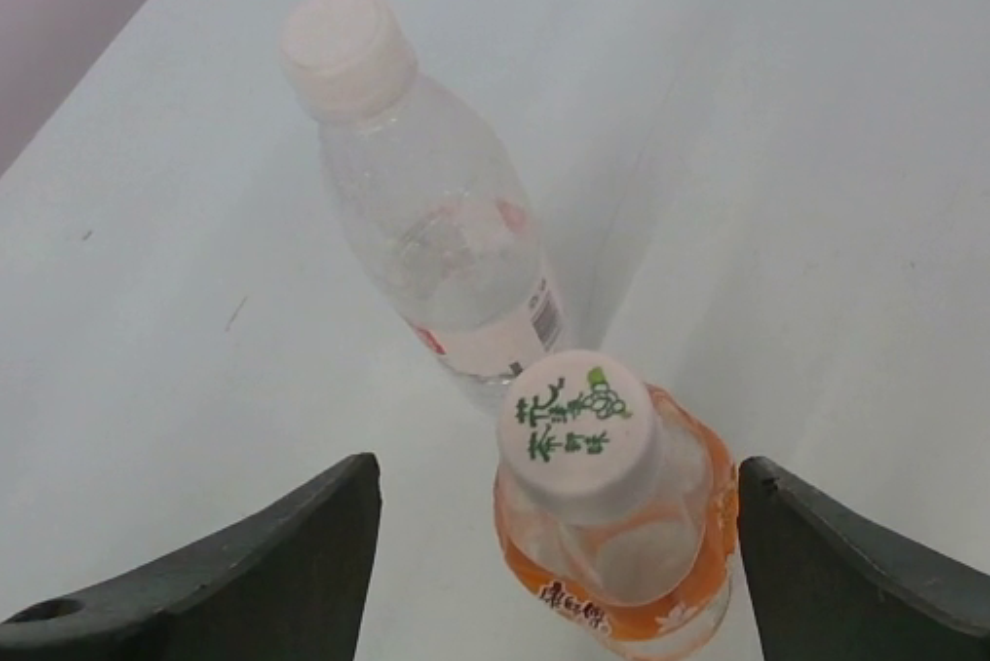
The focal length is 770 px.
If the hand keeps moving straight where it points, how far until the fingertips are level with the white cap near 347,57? Approximately 0.103 m
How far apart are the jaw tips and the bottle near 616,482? Approximately 0.019 m
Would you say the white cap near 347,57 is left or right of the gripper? Left
